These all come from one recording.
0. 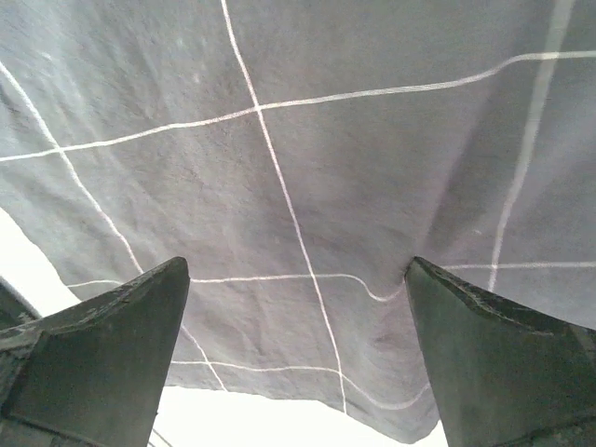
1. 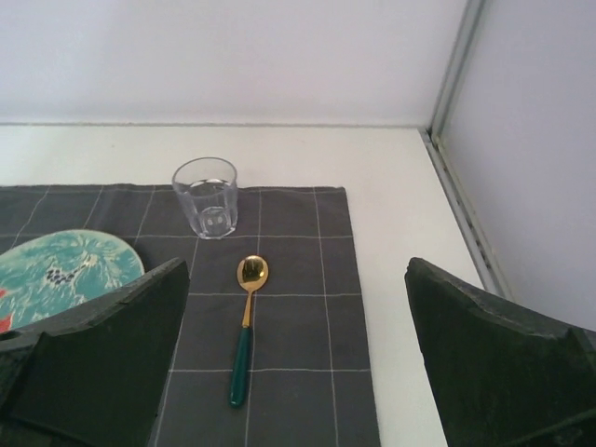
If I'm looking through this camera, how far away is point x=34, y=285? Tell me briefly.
About 44.8 centimeters.

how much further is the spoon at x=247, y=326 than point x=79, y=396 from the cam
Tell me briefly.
34.6 centimeters behind.

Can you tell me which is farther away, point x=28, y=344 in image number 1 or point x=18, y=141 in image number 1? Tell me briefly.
Point x=18, y=141 in image number 1 is further.

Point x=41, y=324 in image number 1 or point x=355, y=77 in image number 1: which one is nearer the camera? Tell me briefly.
That's point x=41, y=324 in image number 1.

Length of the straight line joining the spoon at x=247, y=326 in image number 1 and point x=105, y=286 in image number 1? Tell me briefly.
Just about 18.7 centimeters.

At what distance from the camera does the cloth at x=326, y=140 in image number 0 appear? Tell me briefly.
It's 13.9 centimeters away.

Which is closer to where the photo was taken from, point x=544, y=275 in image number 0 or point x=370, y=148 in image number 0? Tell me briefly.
It looks like point x=370, y=148 in image number 0 is nearer.

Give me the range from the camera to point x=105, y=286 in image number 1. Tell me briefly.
About 44.8 centimeters.

